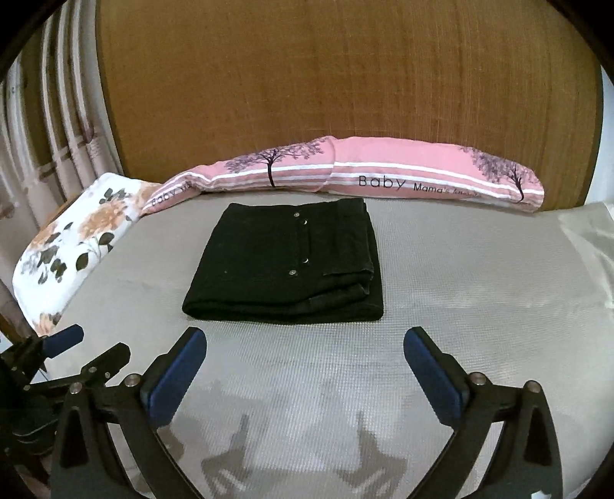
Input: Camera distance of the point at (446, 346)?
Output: 22.5 centimeters
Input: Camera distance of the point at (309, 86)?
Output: 48.9 centimeters
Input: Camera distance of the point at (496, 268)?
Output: 29.1 centimeters
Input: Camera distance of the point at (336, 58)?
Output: 41.7 centimeters
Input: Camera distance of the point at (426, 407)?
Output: 18.1 centimeters
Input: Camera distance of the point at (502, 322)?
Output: 22.5 centimeters
